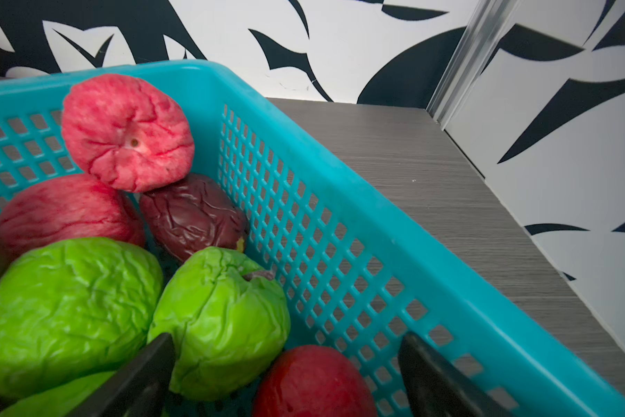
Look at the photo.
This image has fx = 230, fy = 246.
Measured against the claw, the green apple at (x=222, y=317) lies left.
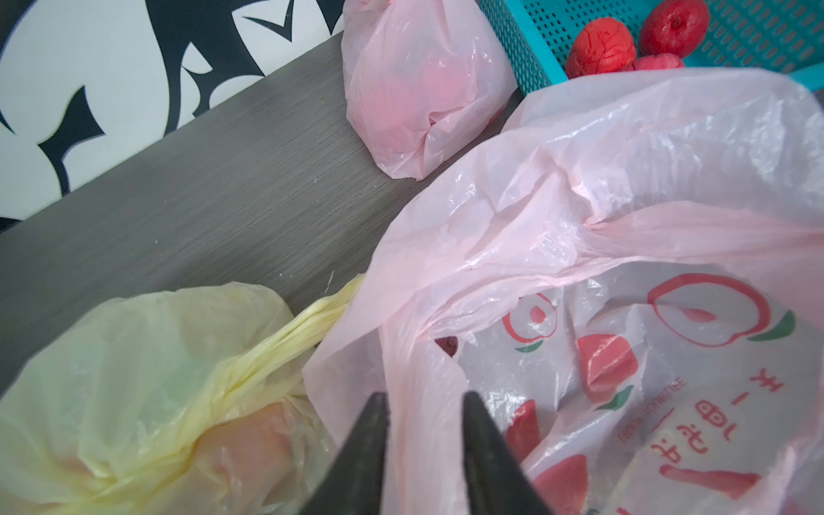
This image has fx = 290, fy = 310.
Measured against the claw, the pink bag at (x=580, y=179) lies right.
